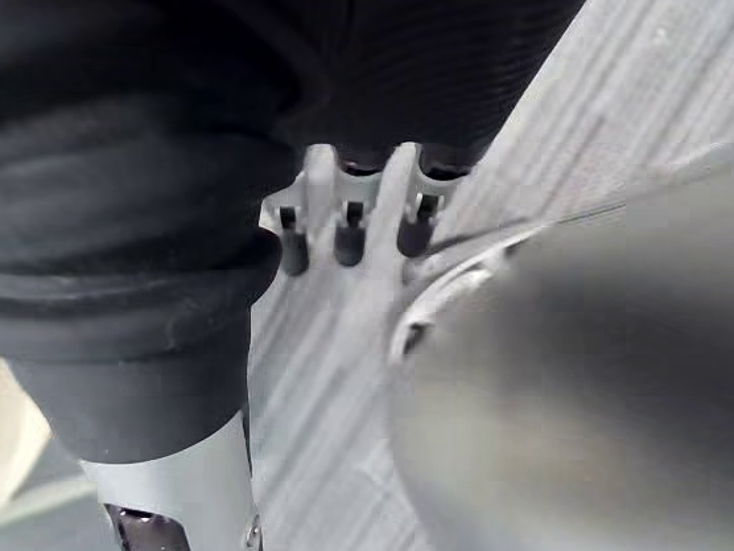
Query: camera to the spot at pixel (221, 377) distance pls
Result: Measured from the camera, the spot at pixel (221, 377) is 2.6 in away.
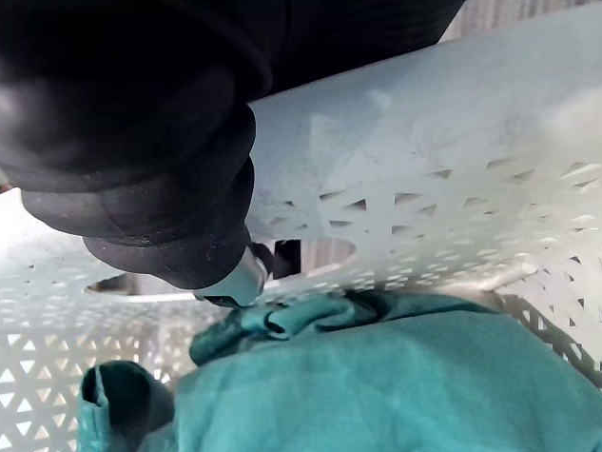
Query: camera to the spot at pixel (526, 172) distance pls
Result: Measured from the camera, the spot at pixel (526, 172) is 3.7 in away.
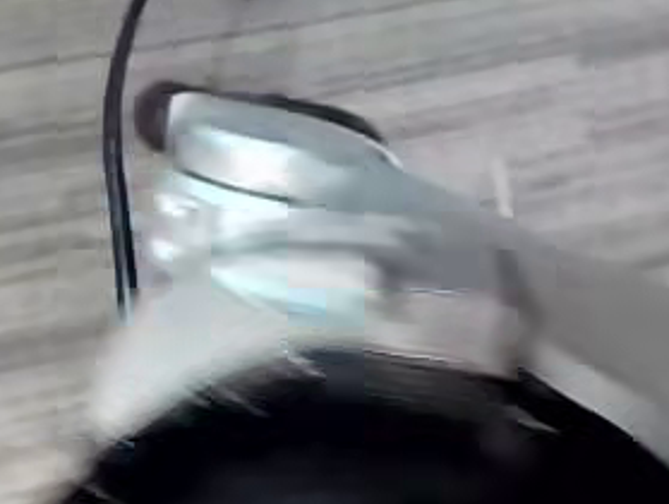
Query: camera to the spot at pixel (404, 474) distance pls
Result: Measured from the camera, the spot at pixel (404, 474) is 7.0 in away.
